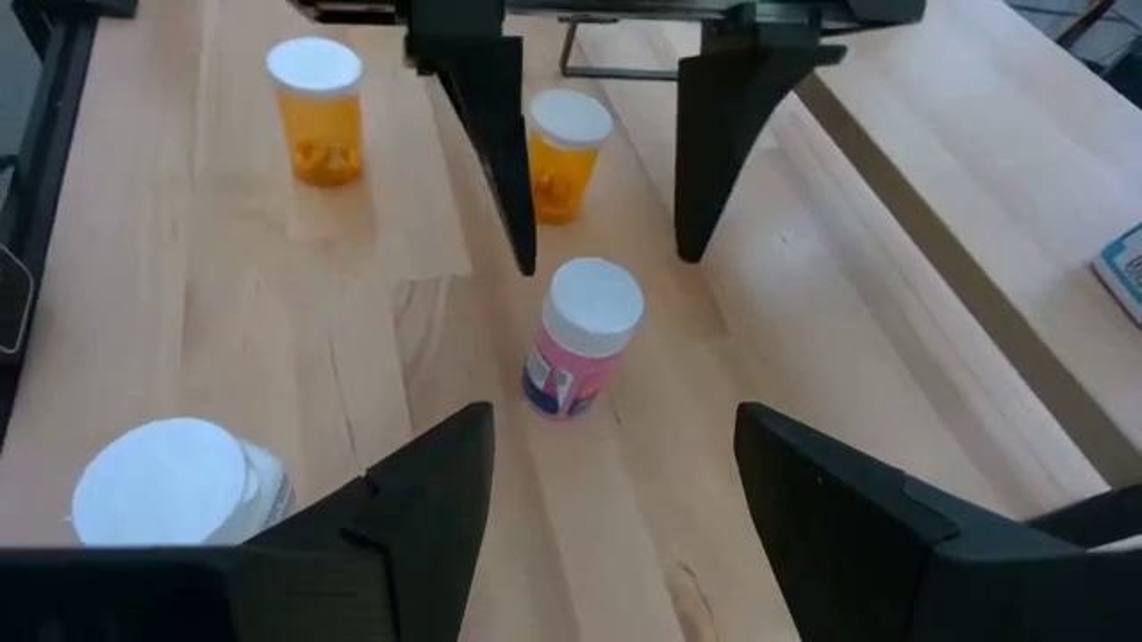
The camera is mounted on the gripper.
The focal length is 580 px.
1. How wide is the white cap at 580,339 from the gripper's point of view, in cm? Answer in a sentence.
The estimated width of the white cap at 580,339 is 3.6 cm.
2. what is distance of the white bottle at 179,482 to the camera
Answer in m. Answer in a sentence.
The distance from the camera to the white bottle at 179,482 is 0.145 m.
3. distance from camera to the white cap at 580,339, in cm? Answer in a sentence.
The white cap at 580,339 has a depth from the camera of 22.2 cm.
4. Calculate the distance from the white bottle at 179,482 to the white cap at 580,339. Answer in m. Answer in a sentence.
Measured in 3D, the distance from the white bottle at 179,482 to the white cap at 580,339 is 0.133 m.
